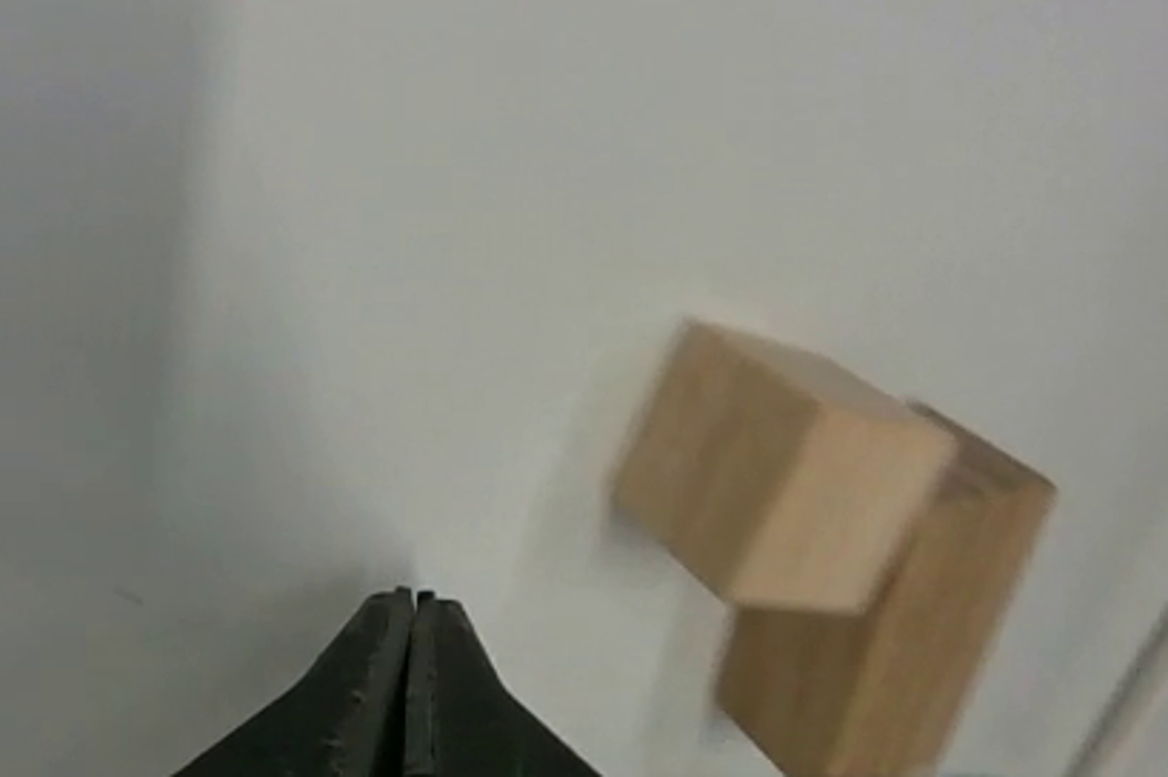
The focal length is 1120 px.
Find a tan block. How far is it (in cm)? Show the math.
Location: (778, 472)
Edge pixels: (649, 405), (898, 550)
Apparent size = √((898 - 649)² + (550 - 405)²) = 288 px
Physical size ≈ 4.0 cm
Distance from the camera = focal length × physical size / apparent size = 1120 × 4.0 / 288 = 15.6 cm
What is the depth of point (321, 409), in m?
0.141
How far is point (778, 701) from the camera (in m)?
0.191
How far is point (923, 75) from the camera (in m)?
0.156
